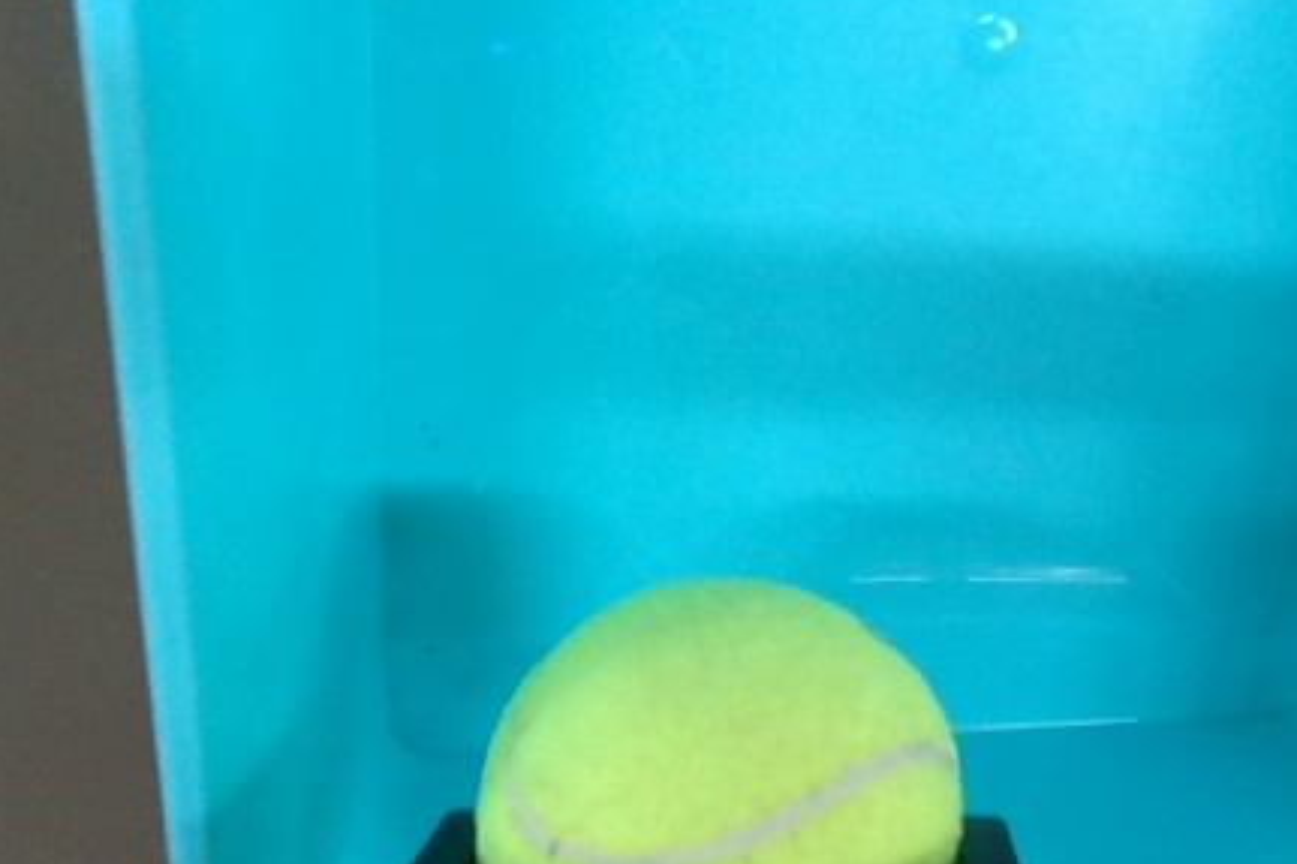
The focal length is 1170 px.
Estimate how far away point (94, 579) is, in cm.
22.5
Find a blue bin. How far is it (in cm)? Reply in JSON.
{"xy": [1117, 206], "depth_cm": 24.8}
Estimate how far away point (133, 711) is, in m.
0.236
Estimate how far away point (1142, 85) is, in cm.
24.0
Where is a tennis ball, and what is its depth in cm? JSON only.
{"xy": [723, 778], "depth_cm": 13.3}
